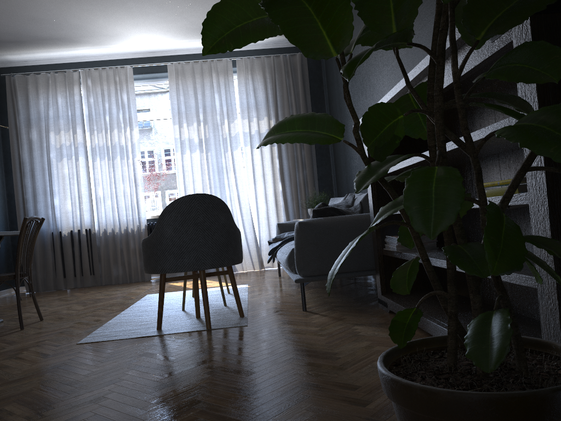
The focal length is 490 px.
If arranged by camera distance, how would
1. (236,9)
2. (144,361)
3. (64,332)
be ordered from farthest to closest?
(64,332), (144,361), (236,9)

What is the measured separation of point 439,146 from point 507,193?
0.49 feet

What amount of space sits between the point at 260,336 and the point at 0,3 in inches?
173

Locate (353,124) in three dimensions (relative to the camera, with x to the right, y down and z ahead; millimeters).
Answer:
(769, -991, 5146)

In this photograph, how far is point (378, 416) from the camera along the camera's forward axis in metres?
1.43

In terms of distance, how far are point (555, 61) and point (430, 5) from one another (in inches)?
87.0

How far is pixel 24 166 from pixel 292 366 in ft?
18.1

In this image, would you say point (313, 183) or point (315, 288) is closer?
point (315, 288)

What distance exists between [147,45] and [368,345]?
5287 mm

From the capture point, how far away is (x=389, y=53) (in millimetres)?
3725

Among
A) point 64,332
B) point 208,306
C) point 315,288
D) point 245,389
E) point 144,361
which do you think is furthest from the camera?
point 315,288

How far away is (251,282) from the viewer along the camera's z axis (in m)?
5.08

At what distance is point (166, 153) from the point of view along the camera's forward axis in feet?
21.9

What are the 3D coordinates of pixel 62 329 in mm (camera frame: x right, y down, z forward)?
(-1511, 769, 3371)

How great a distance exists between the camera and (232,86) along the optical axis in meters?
6.36

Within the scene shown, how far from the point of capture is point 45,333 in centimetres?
329

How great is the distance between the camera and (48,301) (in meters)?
5.09

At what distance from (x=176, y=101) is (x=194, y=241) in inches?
152

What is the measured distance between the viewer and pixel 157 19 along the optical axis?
5.48m

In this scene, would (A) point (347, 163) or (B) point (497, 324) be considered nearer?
(B) point (497, 324)

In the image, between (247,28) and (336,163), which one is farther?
(336,163)

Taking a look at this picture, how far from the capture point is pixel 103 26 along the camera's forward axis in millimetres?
5513

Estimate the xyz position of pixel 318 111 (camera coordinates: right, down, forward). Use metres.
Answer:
(0.51, -1.45, 6.60)
